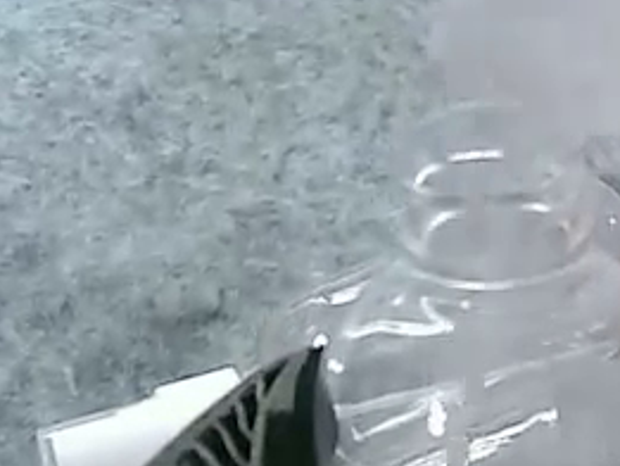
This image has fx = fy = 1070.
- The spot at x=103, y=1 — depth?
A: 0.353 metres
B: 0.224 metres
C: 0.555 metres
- A
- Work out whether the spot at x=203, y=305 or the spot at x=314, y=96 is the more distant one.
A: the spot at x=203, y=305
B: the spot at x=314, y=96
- B
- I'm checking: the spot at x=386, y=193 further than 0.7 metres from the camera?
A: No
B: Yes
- A
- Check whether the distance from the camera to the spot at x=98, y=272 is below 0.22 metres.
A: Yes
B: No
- B
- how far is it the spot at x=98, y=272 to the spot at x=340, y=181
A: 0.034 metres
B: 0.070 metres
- B
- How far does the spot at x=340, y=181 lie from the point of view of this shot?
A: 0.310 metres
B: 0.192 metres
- A
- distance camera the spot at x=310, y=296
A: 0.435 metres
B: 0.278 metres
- B
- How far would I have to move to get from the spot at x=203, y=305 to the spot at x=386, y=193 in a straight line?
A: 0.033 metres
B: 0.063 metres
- B
